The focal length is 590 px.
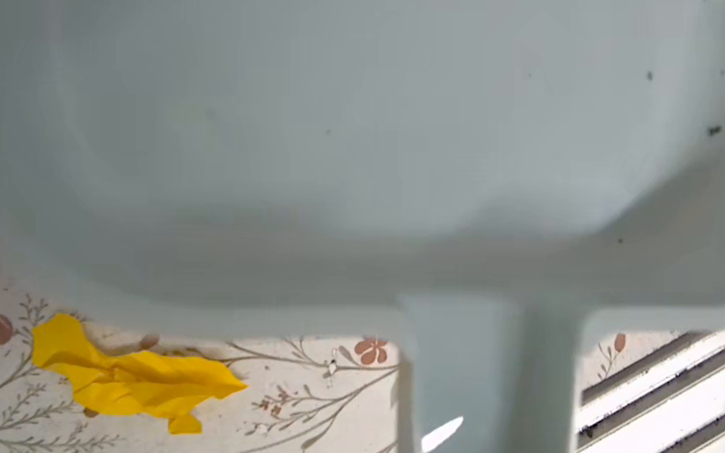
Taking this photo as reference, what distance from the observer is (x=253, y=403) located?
0.928 feet

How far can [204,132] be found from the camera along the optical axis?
3.71 inches

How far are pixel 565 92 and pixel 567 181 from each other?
0.048 ft

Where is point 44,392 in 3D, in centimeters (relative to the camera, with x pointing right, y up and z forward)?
(-13.3, -6.7, 28.5)

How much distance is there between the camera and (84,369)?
275 mm

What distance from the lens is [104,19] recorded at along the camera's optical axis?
0.092 metres

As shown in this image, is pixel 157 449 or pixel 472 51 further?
pixel 157 449

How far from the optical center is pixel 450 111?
0.318 ft

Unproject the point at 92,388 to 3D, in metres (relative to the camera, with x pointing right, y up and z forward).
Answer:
(-0.108, -0.063, 0.271)

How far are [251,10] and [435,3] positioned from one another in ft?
0.094

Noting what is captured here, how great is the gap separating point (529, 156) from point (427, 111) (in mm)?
19

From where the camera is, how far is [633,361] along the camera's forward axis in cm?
27.7

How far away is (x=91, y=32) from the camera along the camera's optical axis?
91 millimetres

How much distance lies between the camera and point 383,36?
0.097 metres

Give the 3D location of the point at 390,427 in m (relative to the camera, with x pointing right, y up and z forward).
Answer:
(0.015, -0.088, 0.282)

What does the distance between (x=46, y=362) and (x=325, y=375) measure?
11.7cm

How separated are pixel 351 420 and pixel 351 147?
210 millimetres

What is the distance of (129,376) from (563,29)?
0.240 metres

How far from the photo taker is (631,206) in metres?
0.097
